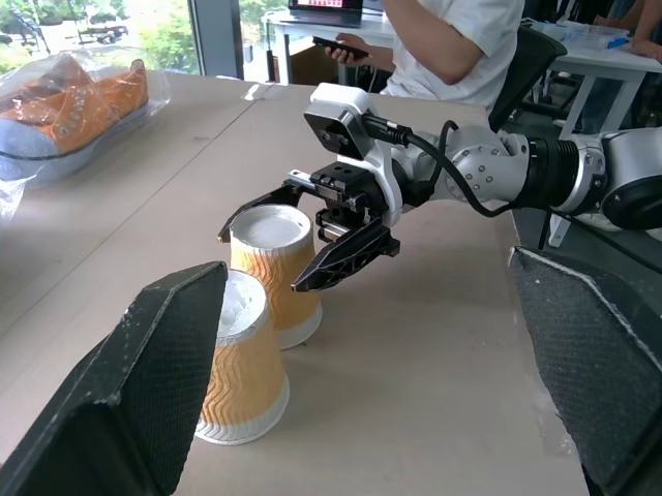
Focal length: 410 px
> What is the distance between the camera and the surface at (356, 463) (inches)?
~9.1 inches
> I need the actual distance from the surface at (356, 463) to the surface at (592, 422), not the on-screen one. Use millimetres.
~189 millimetres
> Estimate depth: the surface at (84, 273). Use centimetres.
~34.7 centimetres
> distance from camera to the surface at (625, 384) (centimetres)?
~6.2 centimetres
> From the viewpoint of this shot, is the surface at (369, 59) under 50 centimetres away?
No
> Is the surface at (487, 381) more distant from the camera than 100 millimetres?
Yes
